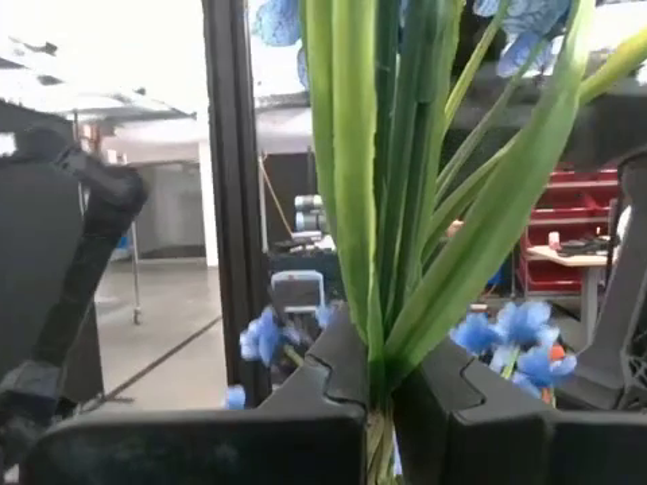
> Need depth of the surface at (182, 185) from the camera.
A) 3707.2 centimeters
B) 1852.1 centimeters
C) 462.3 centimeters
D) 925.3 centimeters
C) 462.3 centimeters
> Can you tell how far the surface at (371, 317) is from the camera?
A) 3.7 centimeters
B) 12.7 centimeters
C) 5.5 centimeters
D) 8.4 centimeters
D) 8.4 centimeters
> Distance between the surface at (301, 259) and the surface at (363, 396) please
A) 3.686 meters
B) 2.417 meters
B) 2.417 meters
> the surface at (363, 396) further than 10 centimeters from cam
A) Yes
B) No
B) No
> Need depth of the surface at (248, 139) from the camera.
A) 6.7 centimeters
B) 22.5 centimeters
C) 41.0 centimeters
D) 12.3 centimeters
C) 41.0 centimeters
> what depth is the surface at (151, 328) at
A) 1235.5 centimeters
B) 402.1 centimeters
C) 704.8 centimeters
B) 402.1 centimeters
